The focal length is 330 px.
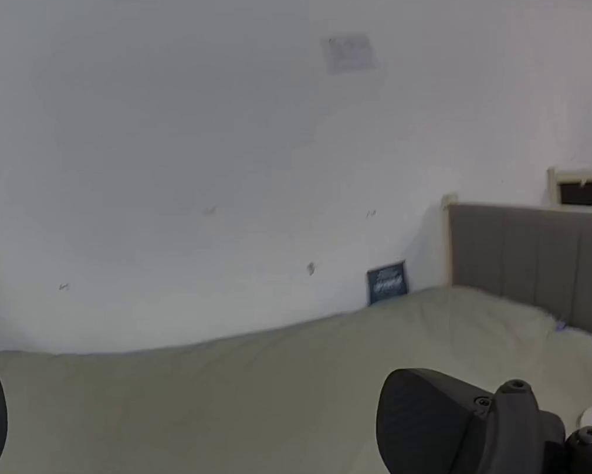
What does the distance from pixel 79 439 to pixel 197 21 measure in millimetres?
1438

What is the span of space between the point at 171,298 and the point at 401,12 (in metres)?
1.571

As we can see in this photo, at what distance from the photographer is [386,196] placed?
4.341 feet

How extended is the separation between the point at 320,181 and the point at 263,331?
0.592m

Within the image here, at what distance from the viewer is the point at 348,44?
1225 millimetres

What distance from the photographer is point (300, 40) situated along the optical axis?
118.2cm

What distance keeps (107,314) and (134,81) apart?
0.931 metres

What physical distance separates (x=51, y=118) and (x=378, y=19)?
4.738ft

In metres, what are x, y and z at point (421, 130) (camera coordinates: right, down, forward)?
(0.550, -0.425, 1.329)

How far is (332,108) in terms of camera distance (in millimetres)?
1238

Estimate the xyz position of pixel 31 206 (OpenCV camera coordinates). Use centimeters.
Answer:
(-103.4, -10.6, 102.0)

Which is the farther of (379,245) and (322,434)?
(379,245)

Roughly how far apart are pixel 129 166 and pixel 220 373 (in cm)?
79.9

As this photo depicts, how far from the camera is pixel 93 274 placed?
110.7cm

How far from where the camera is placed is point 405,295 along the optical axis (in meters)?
1.323

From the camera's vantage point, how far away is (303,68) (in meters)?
1.197

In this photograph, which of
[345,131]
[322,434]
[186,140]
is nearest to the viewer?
[322,434]

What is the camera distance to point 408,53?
4.216ft

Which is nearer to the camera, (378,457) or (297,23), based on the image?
(378,457)

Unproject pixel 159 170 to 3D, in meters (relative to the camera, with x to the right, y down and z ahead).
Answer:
(-0.490, -0.243, 1.123)

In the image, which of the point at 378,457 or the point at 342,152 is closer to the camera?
the point at 378,457

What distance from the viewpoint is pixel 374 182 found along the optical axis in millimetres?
1306

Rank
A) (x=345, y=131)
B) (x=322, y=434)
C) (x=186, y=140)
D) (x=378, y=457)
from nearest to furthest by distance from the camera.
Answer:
(x=378, y=457)
(x=322, y=434)
(x=186, y=140)
(x=345, y=131)
